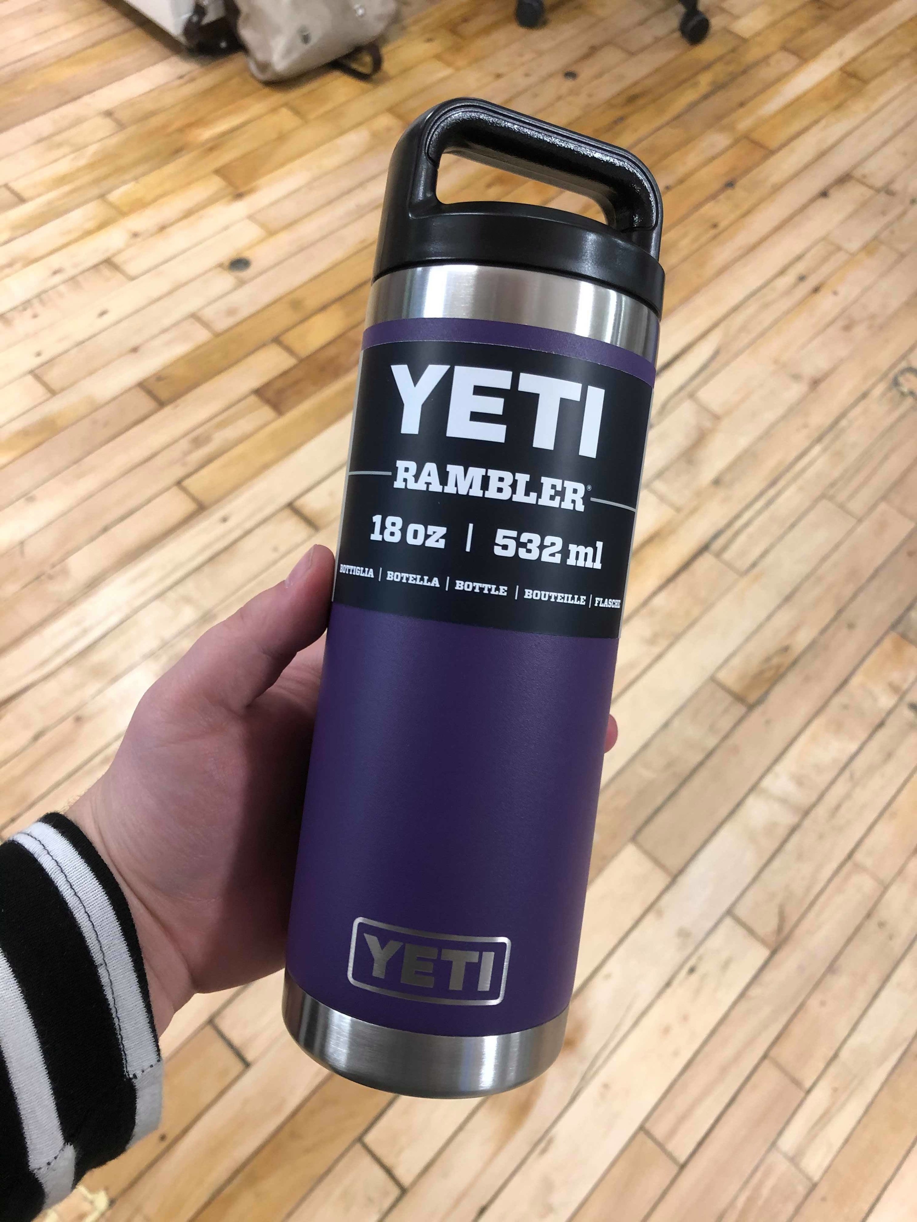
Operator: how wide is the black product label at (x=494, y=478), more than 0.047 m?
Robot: Yes
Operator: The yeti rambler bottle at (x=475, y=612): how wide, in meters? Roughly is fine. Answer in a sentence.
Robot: A grasp on the yeti rambler bottle at (x=475, y=612) requires a jaw opening of about 0.07 m.
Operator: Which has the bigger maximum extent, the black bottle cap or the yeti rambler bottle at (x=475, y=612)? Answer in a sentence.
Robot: In actual size, the bigger of the yeti rambler bottle at (x=475, y=612) and the black bottle cap is the yeti rambler bottle.
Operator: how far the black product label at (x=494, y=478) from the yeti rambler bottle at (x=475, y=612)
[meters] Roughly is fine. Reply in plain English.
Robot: Straight-line distance, the black product label at (x=494, y=478) to the yeti rambler bottle at (x=475, y=612): 0.03 m.
